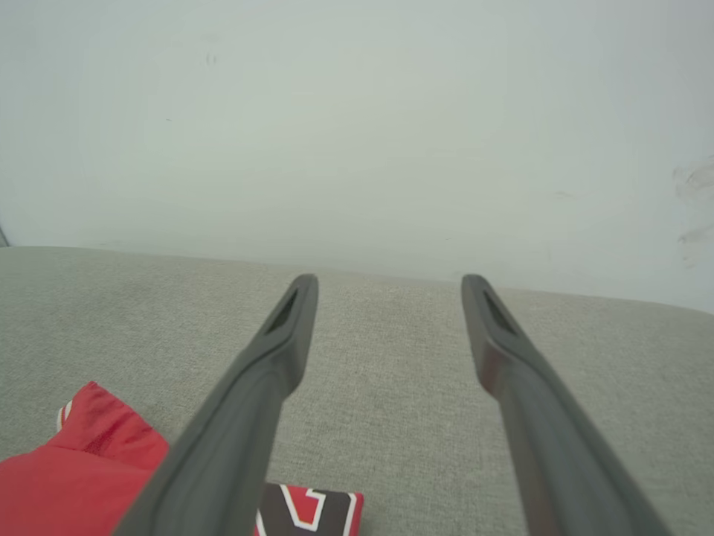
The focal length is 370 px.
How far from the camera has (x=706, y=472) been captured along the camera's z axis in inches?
8.24

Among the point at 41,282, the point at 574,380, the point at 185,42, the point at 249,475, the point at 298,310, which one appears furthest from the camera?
the point at 185,42

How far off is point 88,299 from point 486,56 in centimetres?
56.4

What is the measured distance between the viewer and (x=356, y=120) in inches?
21.61

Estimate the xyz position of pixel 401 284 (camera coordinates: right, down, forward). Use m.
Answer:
(0.053, 0.020, 0.438)

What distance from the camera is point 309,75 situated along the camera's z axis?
1.767 ft

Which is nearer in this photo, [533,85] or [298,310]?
[298,310]

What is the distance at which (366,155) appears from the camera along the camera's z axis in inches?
22.44

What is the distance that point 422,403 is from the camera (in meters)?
0.27

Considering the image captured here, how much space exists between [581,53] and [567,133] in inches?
3.90

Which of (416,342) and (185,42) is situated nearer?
(416,342)

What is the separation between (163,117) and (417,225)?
0.47 meters

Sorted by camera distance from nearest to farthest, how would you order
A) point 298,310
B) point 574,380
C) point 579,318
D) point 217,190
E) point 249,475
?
point 249,475
point 298,310
point 574,380
point 579,318
point 217,190

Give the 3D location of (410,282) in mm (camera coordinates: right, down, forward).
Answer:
(67, 18, 456)

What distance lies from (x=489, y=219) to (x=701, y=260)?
33.0 cm

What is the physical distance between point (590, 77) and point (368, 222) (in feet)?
1.23

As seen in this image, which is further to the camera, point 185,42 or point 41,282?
point 185,42

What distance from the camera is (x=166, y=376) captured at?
0.987 feet

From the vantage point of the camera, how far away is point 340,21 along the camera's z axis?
0.49 metres

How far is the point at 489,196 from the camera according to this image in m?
0.55

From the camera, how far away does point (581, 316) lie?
369 mm

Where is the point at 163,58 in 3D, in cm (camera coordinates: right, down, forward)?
(-30.5, -33.2, 58.7)

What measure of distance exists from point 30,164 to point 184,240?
0.36 m
